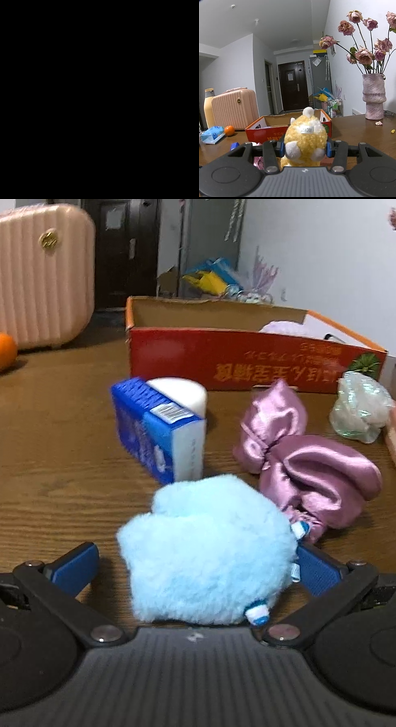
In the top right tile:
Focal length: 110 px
Say how far the red cardboard box at pixel [262, 133] is from the surface at [325, 23]. Reply in plain English.
=> Close to 304 centimetres.
The red cardboard box at pixel [262, 133] and the surface at [284, 65]: which of them is farther from the lens? Reply in plain English.
=> The surface at [284, 65] is the farther one.
What's the distance from my viewpoint to the surface at [341, 44]? Reply in plain English.
=> The camera is 155 centimetres from the surface at [341, 44].
At what distance from the camera does the surface at [325, 23] appear? Reply in plain English.
=> It's roughly 242 centimetres from the lens.
depth check: the surface at [288, 14] vs the surface at [272, 94], which is farther
Reply in plain English.
=> The surface at [272, 94] is the more distant one.
